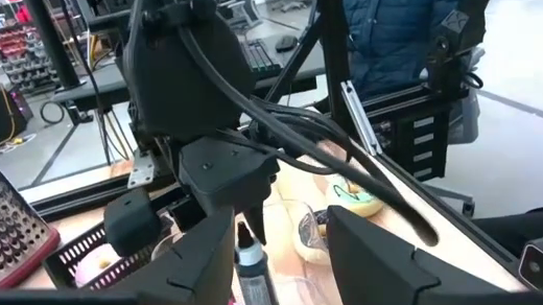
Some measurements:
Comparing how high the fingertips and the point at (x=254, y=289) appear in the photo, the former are higher.
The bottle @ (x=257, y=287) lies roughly 9.1 in from the fingertips.
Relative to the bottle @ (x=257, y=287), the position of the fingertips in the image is higher.
